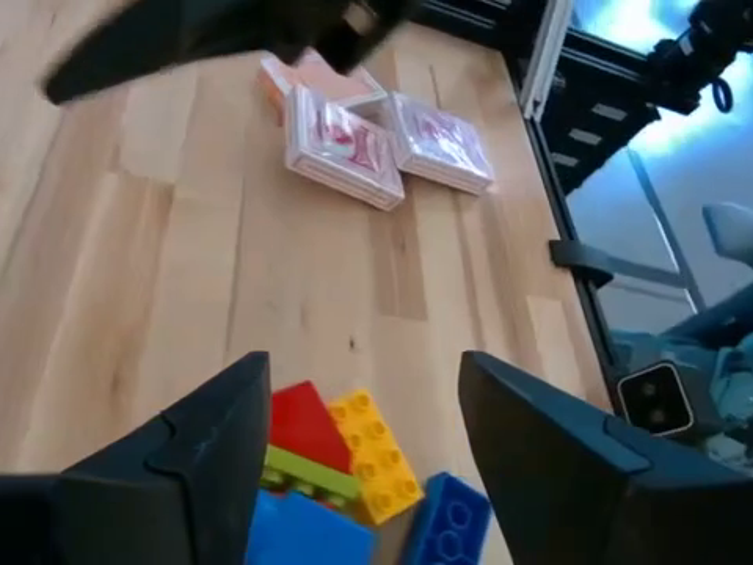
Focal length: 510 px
> Would the gripper still be short of the yellow brick @ x=391, y=492 after advancing 83 mm in the direction it points? (Y/N)
Y
> What's the remaining forward stroke to the blue brick @ x=454, y=512?
113 mm
> Is the blue brick @ x=454, y=512 leftward or rightward of the gripper?
right
